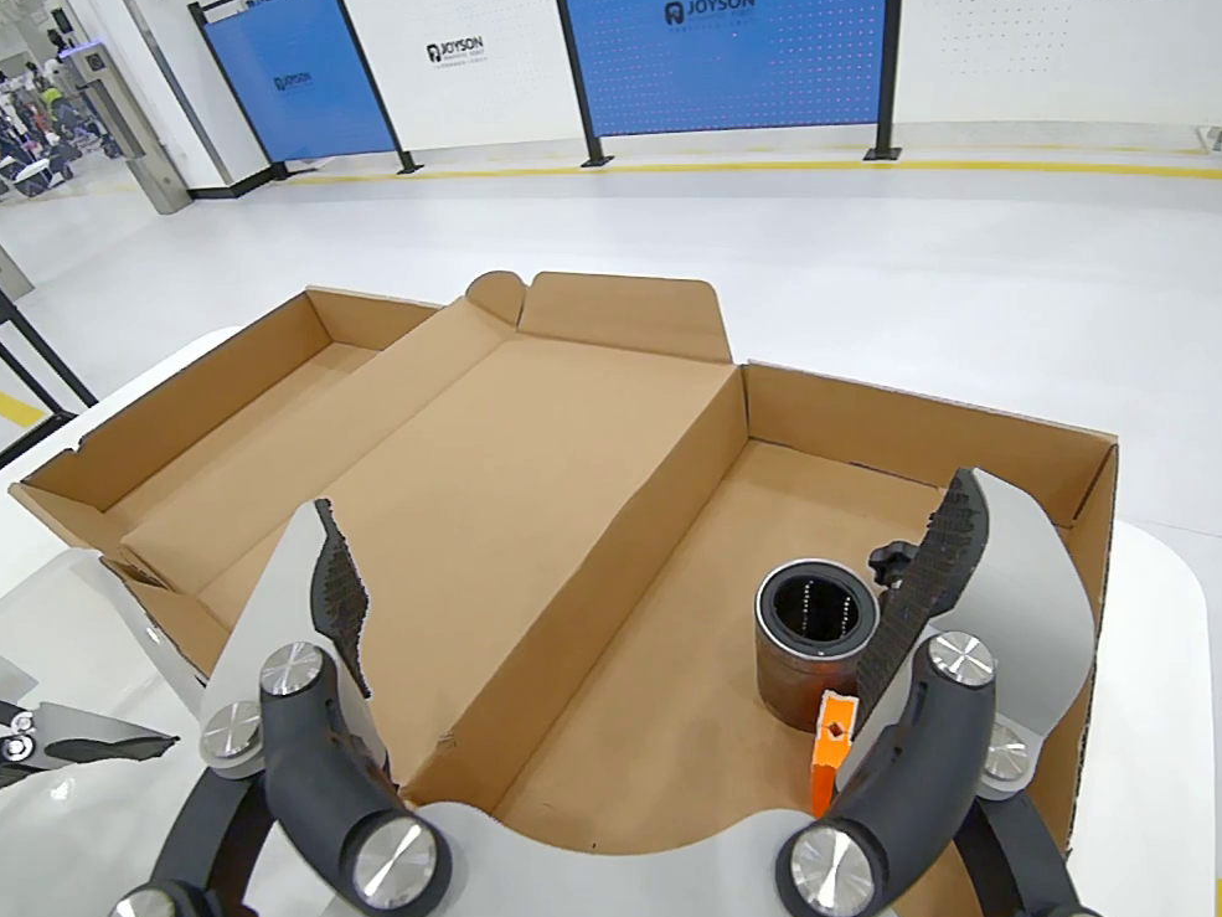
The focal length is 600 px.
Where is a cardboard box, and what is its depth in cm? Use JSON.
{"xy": [558, 480], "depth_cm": 35.4}
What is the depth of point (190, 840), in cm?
7.5
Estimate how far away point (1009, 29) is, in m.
1.950
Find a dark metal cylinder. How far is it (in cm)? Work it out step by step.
Pixel: (813, 608)
Endpoints: (780, 718), (831, 563)
Apparent size = sqrt((831 - 780)**2 + (718 - 563)**2) = 163 px
Physical size ~ 7.8 cm
Distance = focal length * physical size / apparent size = 600 * 7.8 / 163 = 28.7 cm
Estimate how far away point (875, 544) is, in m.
0.353
